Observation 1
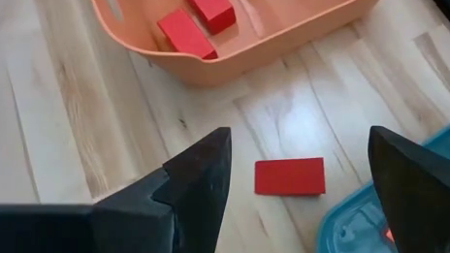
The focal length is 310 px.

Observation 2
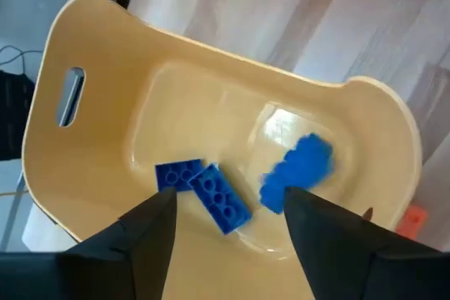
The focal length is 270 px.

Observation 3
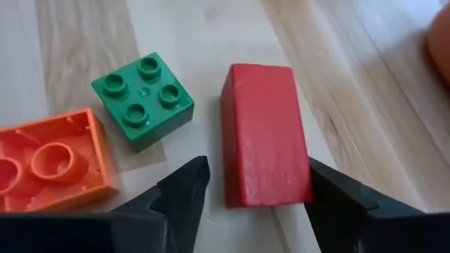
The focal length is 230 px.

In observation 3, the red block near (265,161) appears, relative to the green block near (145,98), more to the right.
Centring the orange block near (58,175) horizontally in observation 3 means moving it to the right.
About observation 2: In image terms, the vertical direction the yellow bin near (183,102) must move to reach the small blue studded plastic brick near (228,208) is down.
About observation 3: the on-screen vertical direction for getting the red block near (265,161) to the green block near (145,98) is up
